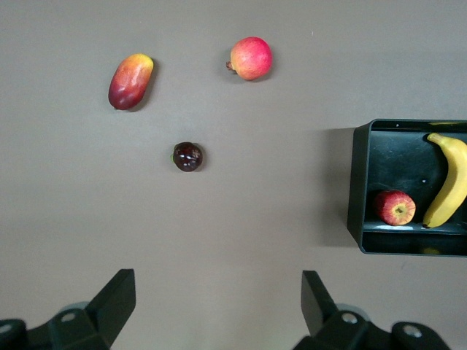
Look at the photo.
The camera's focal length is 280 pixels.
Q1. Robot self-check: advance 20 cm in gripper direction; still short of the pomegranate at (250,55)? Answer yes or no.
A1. yes

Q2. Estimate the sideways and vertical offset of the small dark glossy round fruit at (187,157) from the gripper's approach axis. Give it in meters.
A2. left by 0.086 m and up by 0.069 m

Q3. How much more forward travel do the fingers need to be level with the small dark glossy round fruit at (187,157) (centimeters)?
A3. 40.1 cm

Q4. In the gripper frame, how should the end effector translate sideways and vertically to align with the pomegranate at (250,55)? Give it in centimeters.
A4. right by 3.6 cm and up by 25.3 cm

